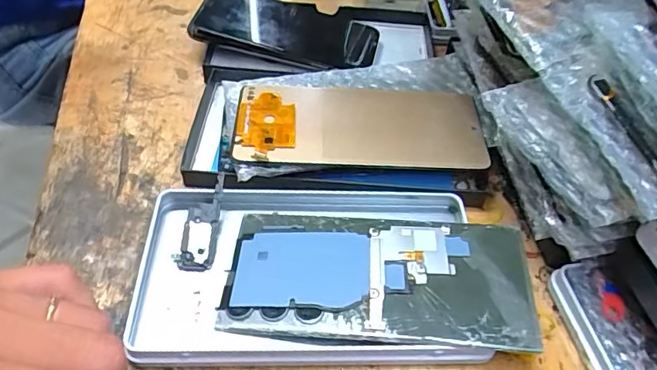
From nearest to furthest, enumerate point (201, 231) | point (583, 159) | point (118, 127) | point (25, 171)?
point (583, 159)
point (201, 231)
point (118, 127)
point (25, 171)

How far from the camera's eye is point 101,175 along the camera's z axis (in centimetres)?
32.5

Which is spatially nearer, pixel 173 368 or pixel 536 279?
pixel 173 368

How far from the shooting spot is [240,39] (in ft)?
1.272

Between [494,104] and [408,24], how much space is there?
0.656 ft

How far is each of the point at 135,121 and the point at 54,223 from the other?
0.093 metres

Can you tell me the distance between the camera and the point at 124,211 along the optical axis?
307 mm

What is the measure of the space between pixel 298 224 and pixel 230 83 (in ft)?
0.408

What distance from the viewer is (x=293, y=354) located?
0.244 m

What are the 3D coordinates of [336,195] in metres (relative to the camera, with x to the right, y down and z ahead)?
(0.005, 0.006, 0.309)

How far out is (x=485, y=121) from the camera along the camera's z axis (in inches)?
13.03

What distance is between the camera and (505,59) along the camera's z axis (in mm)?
311

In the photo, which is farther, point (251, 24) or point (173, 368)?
point (251, 24)

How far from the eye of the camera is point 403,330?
24.9cm

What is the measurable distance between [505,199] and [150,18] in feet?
1.082

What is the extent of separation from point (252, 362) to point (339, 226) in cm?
9.0

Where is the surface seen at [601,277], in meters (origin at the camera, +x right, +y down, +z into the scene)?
(0.144, 0.049, 0.267)

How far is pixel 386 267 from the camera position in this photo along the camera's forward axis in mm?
272

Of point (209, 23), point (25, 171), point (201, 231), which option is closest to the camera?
point (201, 231)

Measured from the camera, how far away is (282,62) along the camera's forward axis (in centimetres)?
38.4

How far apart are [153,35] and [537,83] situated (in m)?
0.310

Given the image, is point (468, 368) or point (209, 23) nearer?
point (468, 368)

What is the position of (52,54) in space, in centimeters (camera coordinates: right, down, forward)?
(-35.9, -17.0, 66.0)
